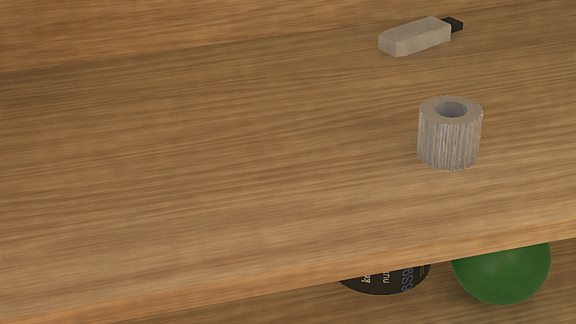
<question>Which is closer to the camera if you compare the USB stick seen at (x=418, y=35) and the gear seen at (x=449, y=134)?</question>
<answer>The gear.</answer>
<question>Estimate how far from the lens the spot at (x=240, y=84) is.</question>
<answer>14.3 in.</answer>
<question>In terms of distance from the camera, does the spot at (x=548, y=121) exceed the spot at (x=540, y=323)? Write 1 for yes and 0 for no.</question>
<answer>0</answer>
